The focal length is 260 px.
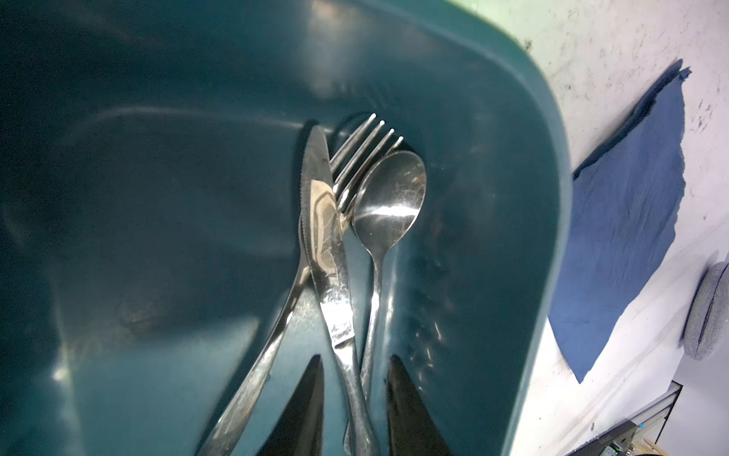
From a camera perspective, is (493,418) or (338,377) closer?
(493,418)

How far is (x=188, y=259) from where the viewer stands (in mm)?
95

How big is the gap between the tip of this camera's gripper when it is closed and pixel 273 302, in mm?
45

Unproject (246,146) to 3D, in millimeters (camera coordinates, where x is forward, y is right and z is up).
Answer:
(91, -40, 26)

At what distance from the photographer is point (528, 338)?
0.087m

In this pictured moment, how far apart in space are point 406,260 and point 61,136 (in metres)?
0.129

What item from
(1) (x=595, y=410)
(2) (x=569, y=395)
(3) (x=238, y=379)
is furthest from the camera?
(1) (x=595, y=410)

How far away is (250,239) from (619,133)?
0.879 feet

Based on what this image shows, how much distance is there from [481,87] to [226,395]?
14.4 centimetres

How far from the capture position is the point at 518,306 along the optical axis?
0.292 ft

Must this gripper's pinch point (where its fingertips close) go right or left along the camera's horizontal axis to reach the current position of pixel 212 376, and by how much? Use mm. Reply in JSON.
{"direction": "left", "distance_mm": 61}

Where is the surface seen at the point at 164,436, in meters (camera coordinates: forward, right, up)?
(0.107, -0.081, -0.083)

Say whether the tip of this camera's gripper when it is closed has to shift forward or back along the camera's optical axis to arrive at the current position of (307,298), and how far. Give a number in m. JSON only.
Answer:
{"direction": "forward", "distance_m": 0.022}

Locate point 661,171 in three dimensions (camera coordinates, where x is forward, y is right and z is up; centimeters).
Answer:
(23.8, 28.2, 4.5)

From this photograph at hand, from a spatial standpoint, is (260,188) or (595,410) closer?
(260,188)

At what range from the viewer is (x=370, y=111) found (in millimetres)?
93

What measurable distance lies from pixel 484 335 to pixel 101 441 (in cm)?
15.2

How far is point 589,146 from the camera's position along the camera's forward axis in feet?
0.615

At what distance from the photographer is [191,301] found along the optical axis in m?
0.099

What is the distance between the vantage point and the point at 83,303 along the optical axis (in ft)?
0.279

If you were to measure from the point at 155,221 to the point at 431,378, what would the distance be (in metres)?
0.132

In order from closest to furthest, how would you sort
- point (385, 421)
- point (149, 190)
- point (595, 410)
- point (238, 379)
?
point (149, 190), point (238, 379), point (385, 421), point (595, 410)

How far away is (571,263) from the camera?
209 millimetres

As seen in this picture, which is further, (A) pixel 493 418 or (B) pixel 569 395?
(B) pixel 569 395

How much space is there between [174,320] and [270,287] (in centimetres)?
3.6

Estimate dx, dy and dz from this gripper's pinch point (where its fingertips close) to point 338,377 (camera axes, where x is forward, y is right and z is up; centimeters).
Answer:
(3.9, -1.0, -2.3)

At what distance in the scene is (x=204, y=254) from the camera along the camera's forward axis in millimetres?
97
